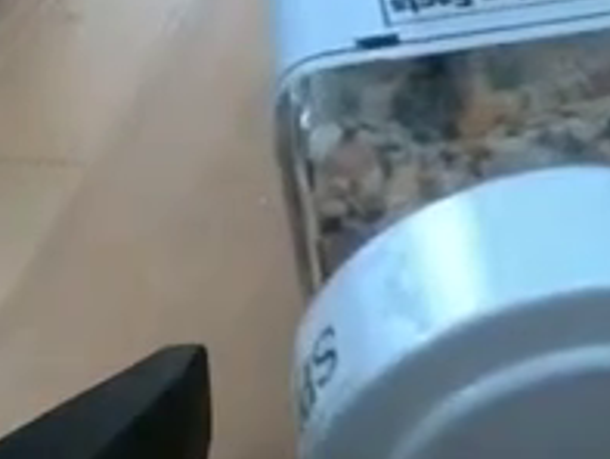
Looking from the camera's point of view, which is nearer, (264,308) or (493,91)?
(493,91)

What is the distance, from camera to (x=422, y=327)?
0.070 m

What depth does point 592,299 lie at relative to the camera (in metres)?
0.067

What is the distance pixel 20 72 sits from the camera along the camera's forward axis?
18.1 centimetres

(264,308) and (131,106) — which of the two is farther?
(131,106)

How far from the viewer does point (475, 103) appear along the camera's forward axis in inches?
3.41

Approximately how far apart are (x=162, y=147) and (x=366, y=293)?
9.0 centimetres

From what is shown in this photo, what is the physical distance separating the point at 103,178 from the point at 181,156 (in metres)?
0.012

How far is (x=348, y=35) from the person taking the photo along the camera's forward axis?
92 mm

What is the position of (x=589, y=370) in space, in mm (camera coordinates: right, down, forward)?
(20, 10, 70)

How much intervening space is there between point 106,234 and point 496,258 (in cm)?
8.7

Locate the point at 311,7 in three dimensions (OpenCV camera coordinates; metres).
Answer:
(0.001, -0.022, 0.098)

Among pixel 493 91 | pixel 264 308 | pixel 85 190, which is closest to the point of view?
pixel 493 91

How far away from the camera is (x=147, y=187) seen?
0.154 metres

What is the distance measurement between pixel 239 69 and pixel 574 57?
0.305 feet

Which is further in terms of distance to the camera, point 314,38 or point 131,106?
point 131,106

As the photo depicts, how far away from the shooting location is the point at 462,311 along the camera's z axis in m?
0.069

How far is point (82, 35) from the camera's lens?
0.188 meters

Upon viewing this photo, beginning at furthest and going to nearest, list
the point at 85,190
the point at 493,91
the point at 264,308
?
the point at 85,190 → the point at 264,308 → the point at 493,91

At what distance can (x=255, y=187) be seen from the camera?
150mm

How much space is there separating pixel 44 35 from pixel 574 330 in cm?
14.4

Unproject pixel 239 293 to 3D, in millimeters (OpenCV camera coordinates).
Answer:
(-8, 8, 135)
